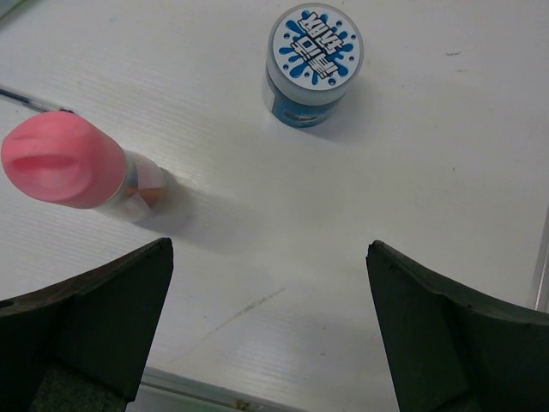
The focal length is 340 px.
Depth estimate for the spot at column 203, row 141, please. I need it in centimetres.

Maybe 27.6 centimetres.

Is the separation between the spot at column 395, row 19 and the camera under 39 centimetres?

yep

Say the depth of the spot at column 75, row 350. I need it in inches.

The depth is 3.2 inches.

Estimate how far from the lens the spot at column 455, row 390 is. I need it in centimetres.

Close to 7.3 centimetres.

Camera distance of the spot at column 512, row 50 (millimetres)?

Roughly 309 millimetres.

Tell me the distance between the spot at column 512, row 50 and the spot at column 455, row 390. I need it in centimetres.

roughly 34.7 centimetres

